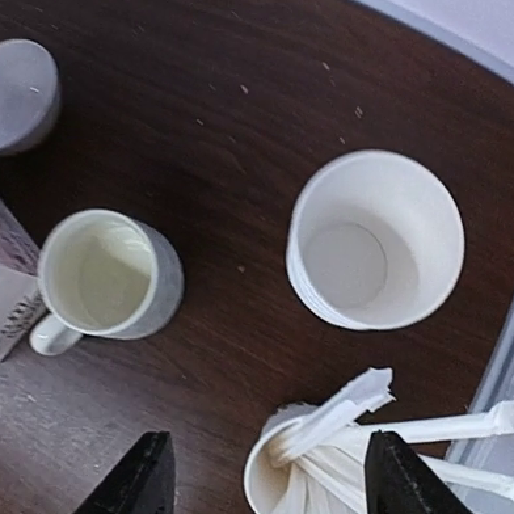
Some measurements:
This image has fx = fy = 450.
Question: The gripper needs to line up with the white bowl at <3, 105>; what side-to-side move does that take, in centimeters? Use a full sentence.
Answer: Centering the tool tip on the white bowl at <3, 105> calls for a sideways translation of 27.1 centimeters to the left.

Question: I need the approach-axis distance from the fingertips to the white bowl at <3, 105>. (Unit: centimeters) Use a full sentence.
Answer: The forward distance from the fingertips along the gripper's axis to the white bowl at <3, 105> is 34.8 centimeters.

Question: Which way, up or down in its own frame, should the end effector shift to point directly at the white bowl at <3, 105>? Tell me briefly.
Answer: Go up.

